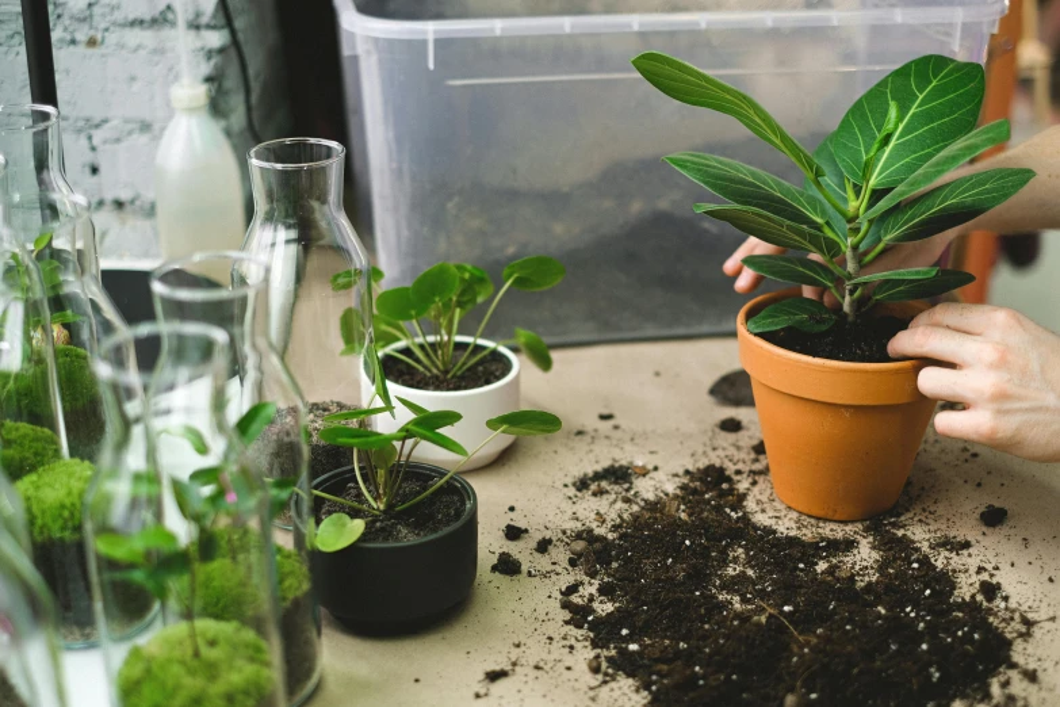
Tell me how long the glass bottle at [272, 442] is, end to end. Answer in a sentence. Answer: The estimated length of the glass bottle at [272, 442] is 27.2 centimeters.
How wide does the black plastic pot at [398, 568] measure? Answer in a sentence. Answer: The real-world width of the black plastic pot at [398, 568] is close to 10.8 centimeters.
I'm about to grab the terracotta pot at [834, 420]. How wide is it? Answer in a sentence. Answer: The terracotta pot at [834, 420] measures 13.5 centimeters across.
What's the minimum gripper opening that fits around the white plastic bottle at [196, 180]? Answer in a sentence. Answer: The width across the white plastic bottle at [196, 180] works out to 7.8 centimeters.
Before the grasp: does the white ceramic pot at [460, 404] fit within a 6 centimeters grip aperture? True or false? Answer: False
